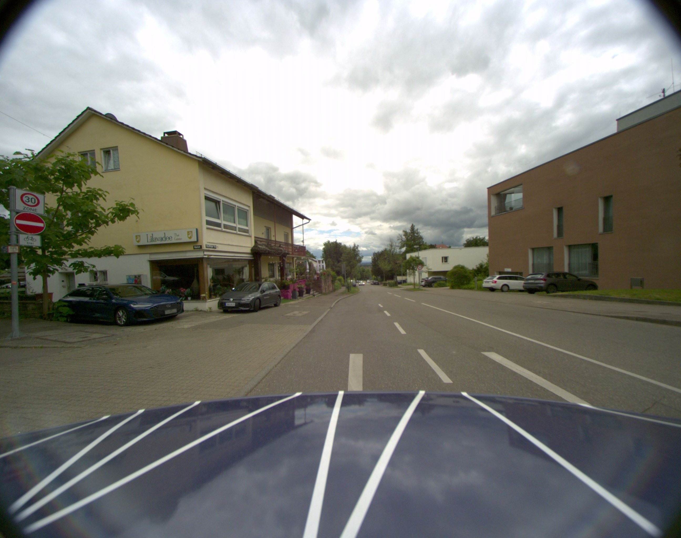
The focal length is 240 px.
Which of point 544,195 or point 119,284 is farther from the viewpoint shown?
point 544,195

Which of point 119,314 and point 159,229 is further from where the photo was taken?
point 159,229

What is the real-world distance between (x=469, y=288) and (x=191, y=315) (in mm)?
27053

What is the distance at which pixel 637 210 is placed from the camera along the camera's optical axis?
15.2 m

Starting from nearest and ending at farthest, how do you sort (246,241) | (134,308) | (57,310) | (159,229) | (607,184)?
(134,308) → (57,310) → (159,229) → (246,241) → (607,184)

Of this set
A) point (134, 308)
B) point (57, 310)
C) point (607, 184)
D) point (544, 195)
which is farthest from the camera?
point (544, 195)

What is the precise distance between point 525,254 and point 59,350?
30.2m

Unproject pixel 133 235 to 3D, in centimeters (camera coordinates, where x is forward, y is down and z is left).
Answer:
(1175, -176, 1025)

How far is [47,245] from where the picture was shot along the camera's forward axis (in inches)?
292

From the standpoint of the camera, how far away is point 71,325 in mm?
8863

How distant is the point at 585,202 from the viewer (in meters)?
18.0

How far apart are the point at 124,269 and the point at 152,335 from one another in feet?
23.9

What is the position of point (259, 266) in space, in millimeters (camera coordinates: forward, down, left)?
(15493, -339, 5332)

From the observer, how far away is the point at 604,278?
17.0 m

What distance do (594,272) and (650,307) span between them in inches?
453

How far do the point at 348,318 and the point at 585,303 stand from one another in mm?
11718

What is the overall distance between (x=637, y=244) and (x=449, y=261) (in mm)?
34782

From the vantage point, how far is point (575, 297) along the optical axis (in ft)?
41.8

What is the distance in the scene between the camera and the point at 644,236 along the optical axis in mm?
14919

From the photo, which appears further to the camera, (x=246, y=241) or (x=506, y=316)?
(x=246, y=241)

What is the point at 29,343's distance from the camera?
20.7 ft

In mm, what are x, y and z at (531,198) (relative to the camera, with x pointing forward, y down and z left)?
(22172, -6773, -17592)

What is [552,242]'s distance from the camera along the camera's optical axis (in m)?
20.4
